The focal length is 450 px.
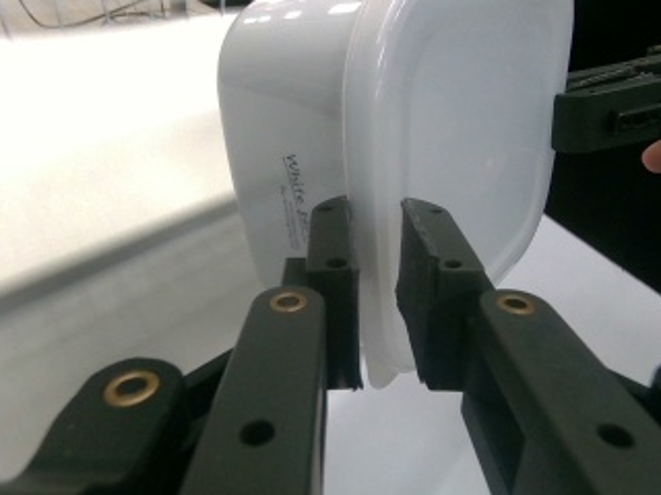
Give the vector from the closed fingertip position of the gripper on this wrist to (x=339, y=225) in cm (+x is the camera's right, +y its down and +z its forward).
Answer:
(-1.2, -0.7, -0.9)

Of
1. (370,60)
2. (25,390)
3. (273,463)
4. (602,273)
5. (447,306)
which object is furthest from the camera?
(602,273)

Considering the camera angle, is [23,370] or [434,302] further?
[23,370]

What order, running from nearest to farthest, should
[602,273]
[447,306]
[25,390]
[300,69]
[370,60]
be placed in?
[447,306]
[370,60]
[300,69]
[25,390]
[602,273]

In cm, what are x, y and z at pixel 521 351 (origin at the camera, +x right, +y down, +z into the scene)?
(2.7, 1.5, 6.2)

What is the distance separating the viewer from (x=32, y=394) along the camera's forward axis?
295mm

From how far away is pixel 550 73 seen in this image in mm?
180

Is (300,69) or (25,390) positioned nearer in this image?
(300,69)

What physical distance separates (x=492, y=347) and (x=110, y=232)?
15.87 inches

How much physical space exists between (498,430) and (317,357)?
0.033 meters

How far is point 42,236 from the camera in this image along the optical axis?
385mm

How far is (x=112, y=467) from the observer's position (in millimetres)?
47

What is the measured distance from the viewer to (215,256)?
404 millimetres

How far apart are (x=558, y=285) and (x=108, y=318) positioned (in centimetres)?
45.6

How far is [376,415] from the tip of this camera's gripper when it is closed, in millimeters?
275

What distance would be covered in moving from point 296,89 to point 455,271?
0.093 m

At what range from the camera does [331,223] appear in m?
0.104

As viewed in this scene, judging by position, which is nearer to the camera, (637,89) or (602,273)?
(637,89)

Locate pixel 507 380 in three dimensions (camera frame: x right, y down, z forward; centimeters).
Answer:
(2.5, 1.9, 6.1)

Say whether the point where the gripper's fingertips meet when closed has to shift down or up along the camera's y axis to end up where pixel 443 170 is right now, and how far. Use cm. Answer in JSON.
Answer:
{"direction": "up", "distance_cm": 3.1}

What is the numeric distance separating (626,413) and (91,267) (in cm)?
39.4

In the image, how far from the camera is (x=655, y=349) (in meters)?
0.466

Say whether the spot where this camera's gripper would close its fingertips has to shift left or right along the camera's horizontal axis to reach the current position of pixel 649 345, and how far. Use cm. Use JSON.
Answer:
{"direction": "right", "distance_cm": 33.1}

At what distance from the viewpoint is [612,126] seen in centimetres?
17.2

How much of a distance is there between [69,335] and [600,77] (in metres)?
0.362

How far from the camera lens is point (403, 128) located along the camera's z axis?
0.129 m

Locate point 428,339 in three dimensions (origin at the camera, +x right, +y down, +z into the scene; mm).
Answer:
(19, 18, 86)
